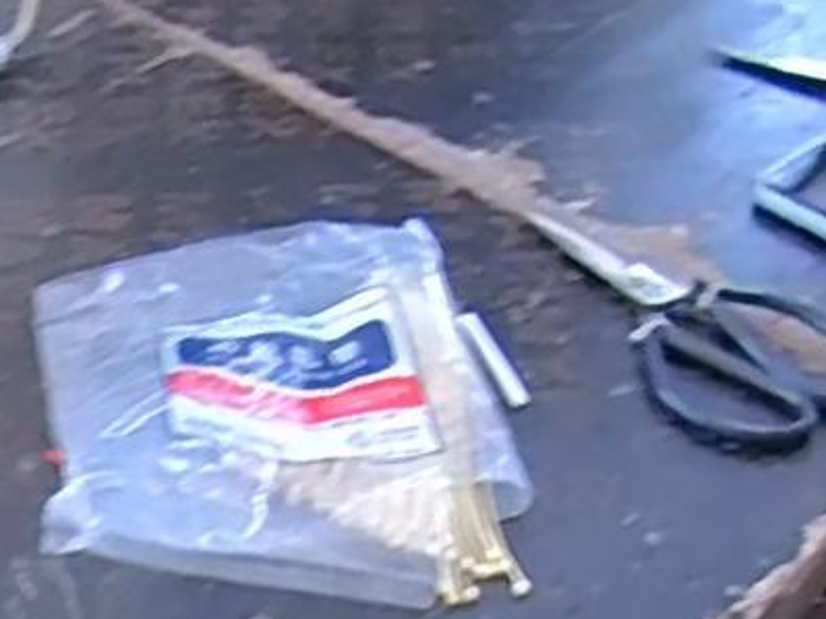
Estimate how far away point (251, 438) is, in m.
0.546
